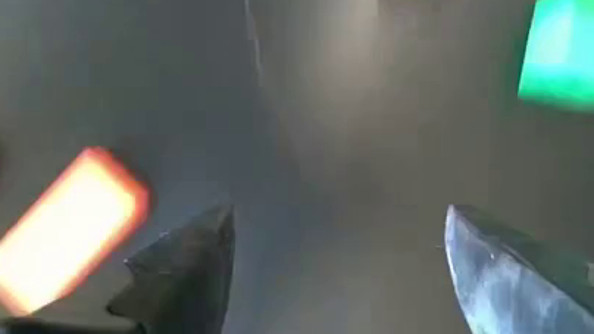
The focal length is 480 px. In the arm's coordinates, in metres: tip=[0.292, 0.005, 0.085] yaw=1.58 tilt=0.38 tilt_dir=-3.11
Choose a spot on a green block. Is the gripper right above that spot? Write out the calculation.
Green block: at (584, 40)
Going straight down, the gripper lands at: (329, 195)
Gap right in the picture ~ 0.095 m
Gap up in the picture ~ 0.059 m
Picture right, in the arm's axes = (cos(yaw), sin(yaw)) = (cos(1.58), sin(1.58)) = (-0.009, 1.000)
Picture up, in the arm's axes = (-sin(yaw), cos(yaw)) = (-1.000, -0.009)
Move = gap right * picture right + gap up * picture up = 0.095 * (-0.009, 1.000) + 0.059 * (-1.000, -0.009) = (-0.060, 0.094) m
Goal = tip + move = (0.292, 0.005) + (-0.060, 0.094) = (0.232, 0.099) m
Length of the move = sqrt((-0.060)**2 + 0.094**2) = 0.112 m
Lined up (within 0.02 m)? 0.112 >= 0.02, so no
